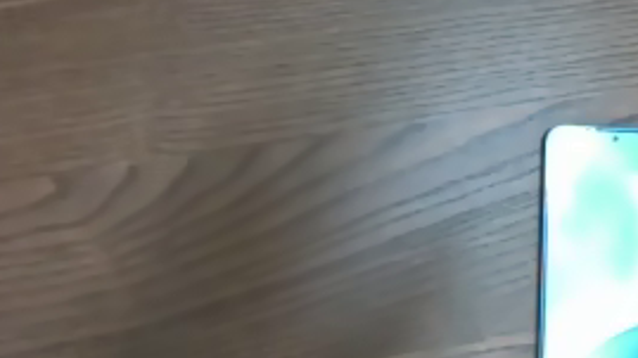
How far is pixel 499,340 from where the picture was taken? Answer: Roughly 15.7 inches from the viewpoint.
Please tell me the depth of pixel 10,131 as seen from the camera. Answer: I'd say 16.8 inches.
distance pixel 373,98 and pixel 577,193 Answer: About 4.7 inches apart.
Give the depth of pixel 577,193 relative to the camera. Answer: Maybe 15.4 inches.
